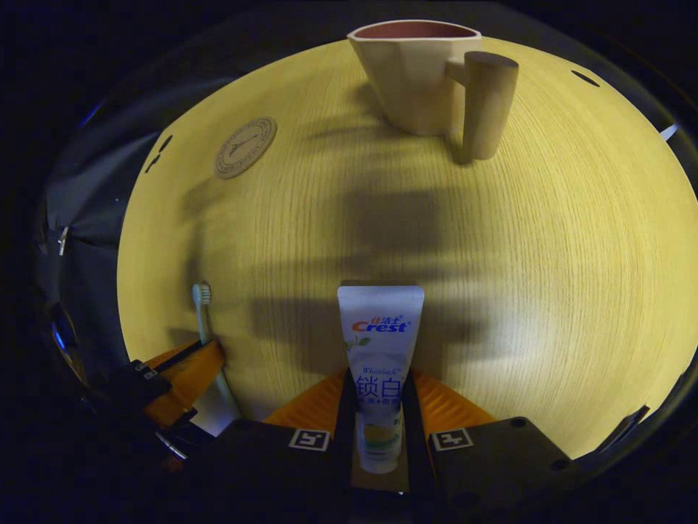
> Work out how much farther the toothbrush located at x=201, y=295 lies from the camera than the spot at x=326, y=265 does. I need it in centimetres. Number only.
3.4
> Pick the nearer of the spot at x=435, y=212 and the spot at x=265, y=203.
spot at x=435, y=212
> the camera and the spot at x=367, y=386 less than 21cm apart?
yes
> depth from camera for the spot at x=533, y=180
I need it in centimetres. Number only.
12.6
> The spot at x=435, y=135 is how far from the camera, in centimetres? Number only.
15.6
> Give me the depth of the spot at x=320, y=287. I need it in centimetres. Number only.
17.3
